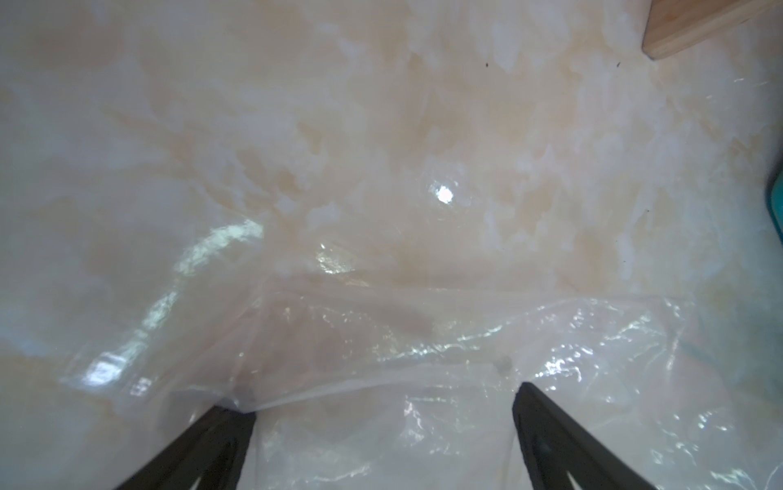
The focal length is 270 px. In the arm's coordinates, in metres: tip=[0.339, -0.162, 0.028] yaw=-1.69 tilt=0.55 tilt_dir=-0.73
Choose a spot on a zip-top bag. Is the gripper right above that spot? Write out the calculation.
Zip-top bag: pixel (381, 352)
Spot straight below the gripper: (372, 371)
Error right in the picture: about 0.004 m
Error up in the picture: about 0.007 m
Picture right, in the arm's axes = (cos(yaw), sin(yaw)) = (cos(-1.69), sin(-1.69)) = (-0.119, -0.993)
Picture up, in the arm's axes = (-sin(yaw), cos(yaw)) = (0.993, -0.119)
Move = error right * picture right + error up * picture up = 0.004 * (-0.119, -0.993) + 0.007 * (0.993, -0.119) = (0.006, -0.005) m
New position = tip + move = (0.339, -0.162) + (0.006, -0.005) = (0.345, -0.167) m
Length of the move = sqrt(0.006^2 + (-0.005)^2) = 0.008 m
Lined up (within 0.02 m)? 0.008 < 0.02, so yes
